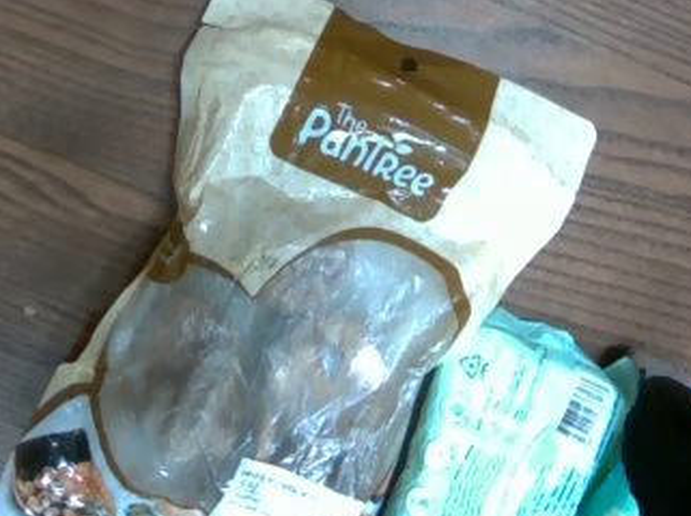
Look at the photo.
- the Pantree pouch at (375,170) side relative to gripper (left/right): right
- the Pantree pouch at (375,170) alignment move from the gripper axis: right by 36 millimetres / down by 41 millimetres
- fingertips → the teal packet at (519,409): 209 millimetres
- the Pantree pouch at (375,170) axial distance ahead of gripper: 154 millimetres
